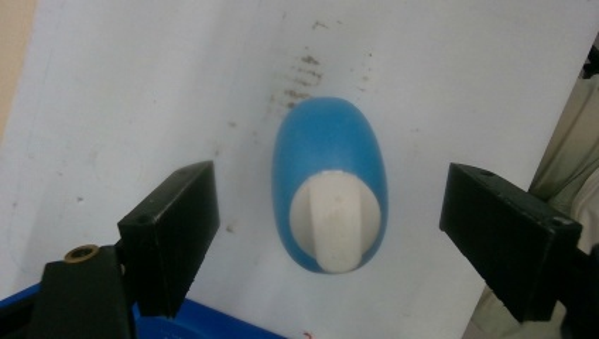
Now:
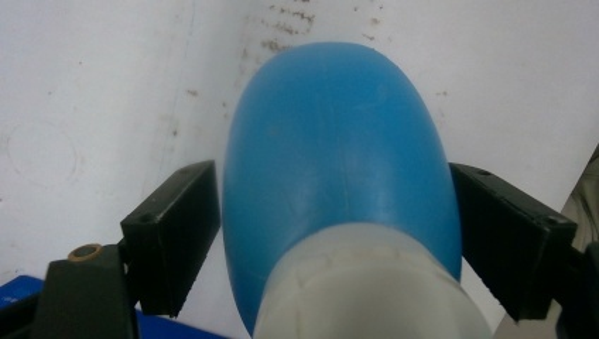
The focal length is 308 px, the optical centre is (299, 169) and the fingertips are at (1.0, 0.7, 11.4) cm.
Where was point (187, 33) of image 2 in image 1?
[232, 83]
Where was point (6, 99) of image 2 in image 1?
[99, 125]
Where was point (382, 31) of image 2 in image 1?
[370, 86]
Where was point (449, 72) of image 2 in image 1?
[420, 115]
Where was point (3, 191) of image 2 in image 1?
[85, 192]
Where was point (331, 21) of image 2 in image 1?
[334, 78]
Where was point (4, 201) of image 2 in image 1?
[85, 200]
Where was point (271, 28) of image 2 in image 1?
[292, 82]
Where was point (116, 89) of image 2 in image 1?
[177, 120]
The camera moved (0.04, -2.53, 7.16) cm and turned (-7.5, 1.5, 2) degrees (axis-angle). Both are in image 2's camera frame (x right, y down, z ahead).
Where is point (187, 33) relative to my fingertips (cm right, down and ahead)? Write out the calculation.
In image 1: (232, 83)
Lens distortion: small
With the camera's turn undone = (232, 83) rotated by (7.5, -1.5, -2) degrees = (216, 40)
Shift in x = 216 − 187 = 29 px
Pixels from centre = 216 − 299 = -83 px
Depth = (focal length × move right − pixels from centre × move ahead) ÷ shift = (308 × 0.04 − (-83) × 7.16) ÷ 29 = (12.32 − (-594.28)) ÷ 29 = 606.6 ÷ 29 = 20.9 cm
Right of the camera ≈ -7.7 cm
Down from the camera ≈ -9.4 cm
From the fingertips = (right, down, depth) − fingertips = (-7.7, -9.4, 20.9) − (1.0, 0.7, 11.4) = (-8.7, -10.1, 9.5) cm
Would closing now pinch that exact spot? no
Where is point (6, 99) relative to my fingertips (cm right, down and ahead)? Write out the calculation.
In image 1: (99, 125)
Lens distortion: small
With the camera's turn undone = (99, 125) rotated by (7.5, -1.5, -2) degrees = (80, 89)
Shift in x = 80 − 6 = 74 px
Pixels from centre = 80 − 299 = -219 px
Depth = (focal length × move right − pixels from centre × move ahead) ÷ shift = (308 × 0.04 − (-219) × 7.16) ÷ 74 = (12.32 − (-1568.04)) ÷ 74 = 1580.36 ÷ 74 = 21.4 cm
Right of the camera ≈ -20.6 cm
Down from the camera ≈ -4.9 cm
From the fingertips = (right, down, depth) − fingertips = (-20.6, -4.9, 21.4) − (1.0, 0.7, 11.4) = (-21.6, -5.6, 10.0) cm
Would closing now pinch that exact spot? no
